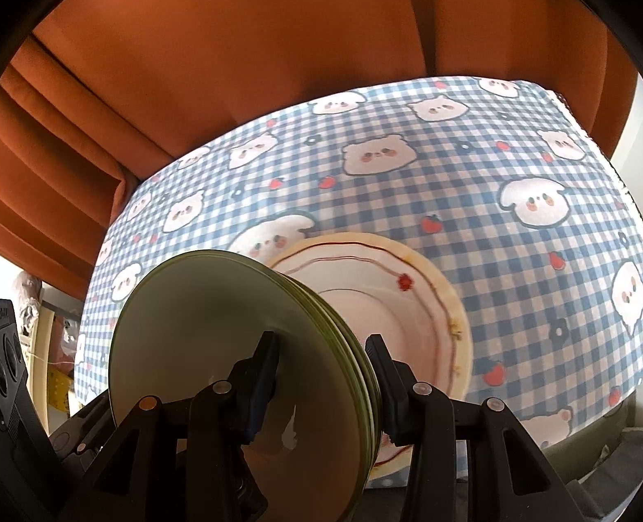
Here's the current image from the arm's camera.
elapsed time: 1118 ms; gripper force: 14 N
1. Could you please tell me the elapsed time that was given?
1118 ms
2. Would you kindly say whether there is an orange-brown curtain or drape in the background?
Yes, there is an orange-brown drape in the background.
3. ok so point (136, 110) and the green plates at (224, 348), which one is further away from the camera in this shot
point (136, 110)
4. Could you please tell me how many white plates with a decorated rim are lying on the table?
One plate
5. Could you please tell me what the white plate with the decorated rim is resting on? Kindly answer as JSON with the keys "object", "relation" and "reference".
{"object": "white plate", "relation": "on", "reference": "checked tablecloth"}
